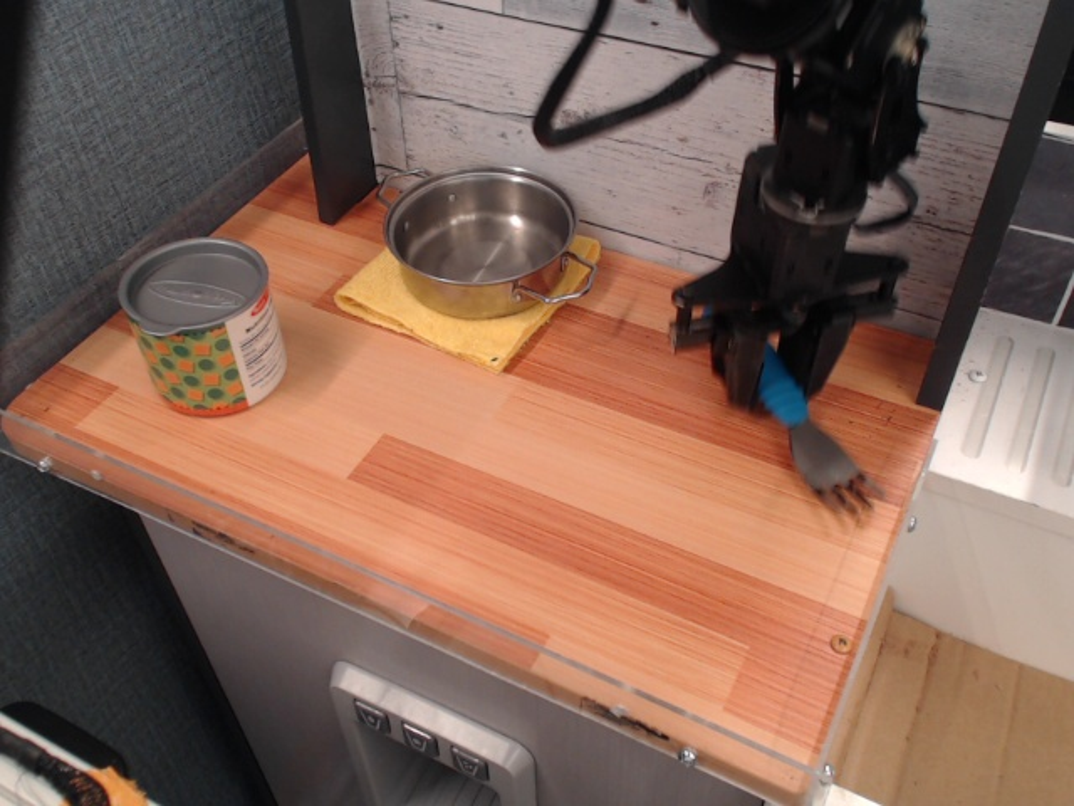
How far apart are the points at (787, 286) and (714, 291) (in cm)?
3.0
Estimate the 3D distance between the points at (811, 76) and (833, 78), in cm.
0.8
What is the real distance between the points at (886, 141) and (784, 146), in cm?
3.7
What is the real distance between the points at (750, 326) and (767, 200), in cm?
5.8
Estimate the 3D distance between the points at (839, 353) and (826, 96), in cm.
12.0
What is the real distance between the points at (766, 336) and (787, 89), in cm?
10.2
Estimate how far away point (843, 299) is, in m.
0.436
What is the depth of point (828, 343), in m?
0.440
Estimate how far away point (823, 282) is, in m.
0.417
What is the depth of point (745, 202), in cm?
42.5
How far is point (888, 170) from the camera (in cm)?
37.8
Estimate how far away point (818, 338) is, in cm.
44.5
